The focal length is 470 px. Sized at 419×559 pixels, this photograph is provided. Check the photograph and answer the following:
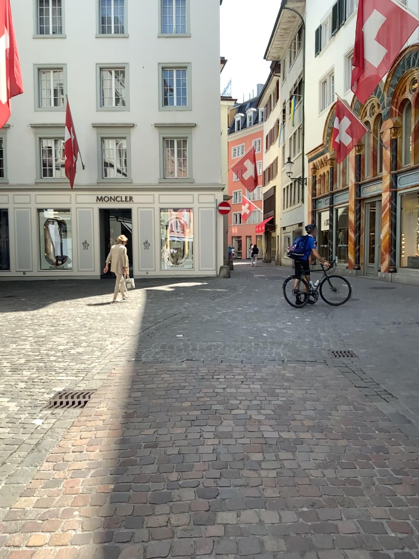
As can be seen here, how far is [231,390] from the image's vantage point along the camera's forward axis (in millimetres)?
4406

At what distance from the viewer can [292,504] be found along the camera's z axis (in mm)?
2508

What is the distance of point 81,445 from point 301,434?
158 centimetres

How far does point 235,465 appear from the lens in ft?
9.65

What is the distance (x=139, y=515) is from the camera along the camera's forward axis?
7.99ft

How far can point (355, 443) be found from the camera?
3.28 m

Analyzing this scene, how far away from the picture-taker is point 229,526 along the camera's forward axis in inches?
91.3

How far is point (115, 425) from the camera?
11.9 ft

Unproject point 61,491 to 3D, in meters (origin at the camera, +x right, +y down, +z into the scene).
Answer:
(-0.86, 1.22, 2.68)

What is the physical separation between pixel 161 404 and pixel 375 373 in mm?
2312

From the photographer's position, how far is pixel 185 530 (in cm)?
230

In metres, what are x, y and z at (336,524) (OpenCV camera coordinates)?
(0.63, 1.23, 2.34)

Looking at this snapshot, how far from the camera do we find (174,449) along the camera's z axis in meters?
3.17

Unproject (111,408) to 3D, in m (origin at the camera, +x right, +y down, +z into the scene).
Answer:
(-0.85, 1.12, 4.00)
